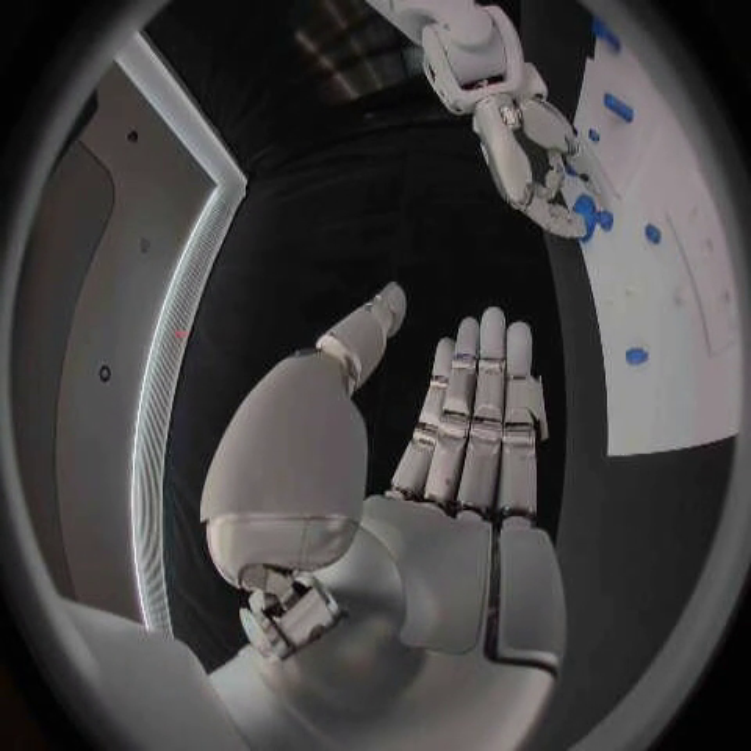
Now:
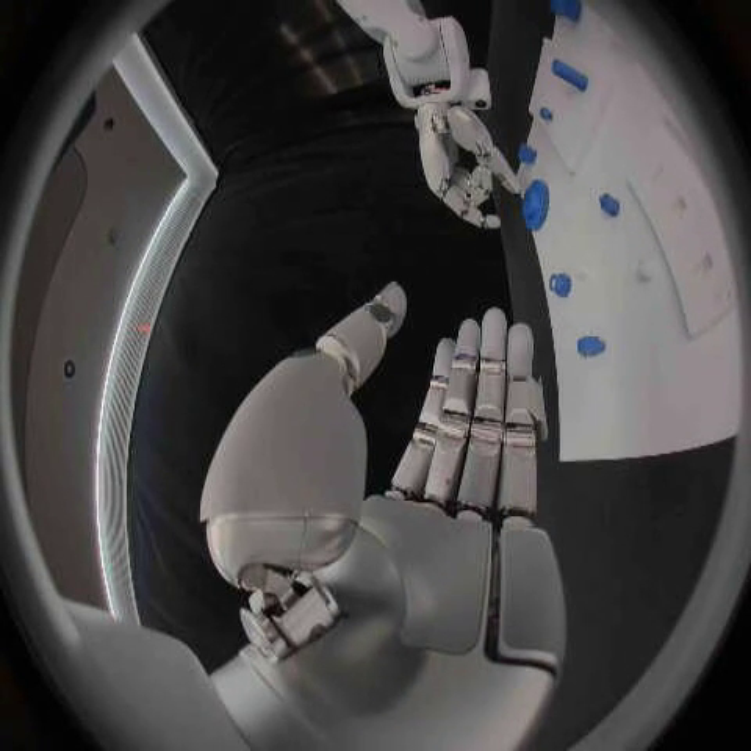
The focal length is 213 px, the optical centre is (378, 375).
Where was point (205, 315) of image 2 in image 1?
[241, 321]
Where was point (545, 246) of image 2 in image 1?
[593, 261]
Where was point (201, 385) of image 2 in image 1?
[237, 391]
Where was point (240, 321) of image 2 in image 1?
[276, 328]
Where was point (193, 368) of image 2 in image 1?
[229, 374]
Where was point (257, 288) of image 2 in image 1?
[293, 294]
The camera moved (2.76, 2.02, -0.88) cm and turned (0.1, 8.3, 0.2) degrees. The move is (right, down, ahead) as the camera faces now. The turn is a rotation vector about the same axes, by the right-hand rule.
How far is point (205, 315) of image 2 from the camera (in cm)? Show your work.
In image 1: (241, 321)
Lens distortion: too large to triangulate
Depth ≈ 68.8 cm
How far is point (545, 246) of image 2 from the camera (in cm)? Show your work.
In image 1: (593, 261)
Lens distortion: too large to triangulate
Depth ≈ 20.4 cm
